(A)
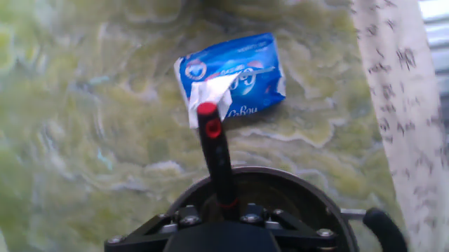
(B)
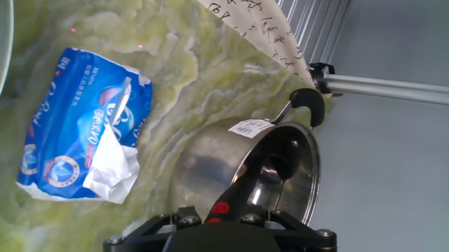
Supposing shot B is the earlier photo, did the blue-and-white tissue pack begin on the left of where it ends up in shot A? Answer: yes
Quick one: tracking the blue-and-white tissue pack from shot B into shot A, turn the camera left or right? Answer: right
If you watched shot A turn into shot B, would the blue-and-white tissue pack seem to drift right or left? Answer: left
